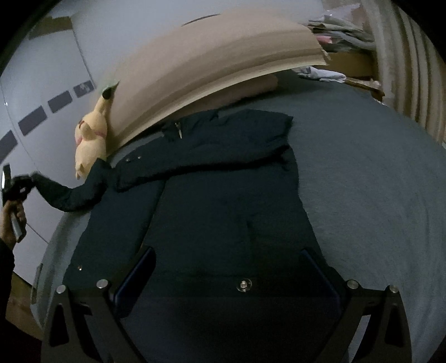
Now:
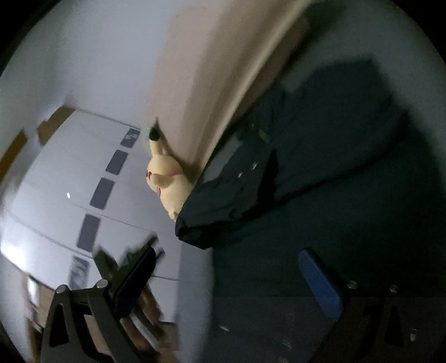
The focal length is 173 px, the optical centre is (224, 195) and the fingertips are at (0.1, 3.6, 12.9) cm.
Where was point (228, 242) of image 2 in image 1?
[111, 198]
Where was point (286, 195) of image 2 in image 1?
[170, 170]
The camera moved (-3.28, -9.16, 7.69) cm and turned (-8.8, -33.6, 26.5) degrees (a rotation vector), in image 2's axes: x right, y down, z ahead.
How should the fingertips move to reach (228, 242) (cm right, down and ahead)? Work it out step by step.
Match in image 1: (111, 198)
Lens distortion: too large to triangulate
Depth by eye ≈ 38.1 cm
Right of the camera ≈ 0.9 cm
Down from the camera ≈ 10.5 cm
Offset = (right, down, depth) − fingertips = (0.9, 10.5, 38.1) − (0.1, 3.6, 12.9) = (0.8, 6.9, 25.2) cm
Between the fingers? no
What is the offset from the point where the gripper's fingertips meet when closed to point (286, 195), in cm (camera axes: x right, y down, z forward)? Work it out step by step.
Match in image 1: (170, 170)
Lens distortion: small
Without the rotation = (170, 170) rotated by (8.8, 33.6, -26.5) degrees = (259, 147)
Shift in y = 147 − 195 = -48 px
Pixels from centre = 147 − 195 = -48 px
Depth = (focal length × move down − pixels from centre × move ahead) ÷ shift = (173 × (-9.16) − (-48) × 7.69) ÷ (-48) = (-1584.68 − (-369.12)) ÷ (-48) = -1215.56 ÷ (-48) = 25.3 cm
Right of the camera ≈ 9.4 cm
Down from the camera ≈ 0.0 cm
Offset = (right, down, depth) − fingertips = (9.4, 0.0, 25.3) − (0.1, 3.6, 12.9) = (9.3, -3.6, 12.4) cm
Between the fingers? no
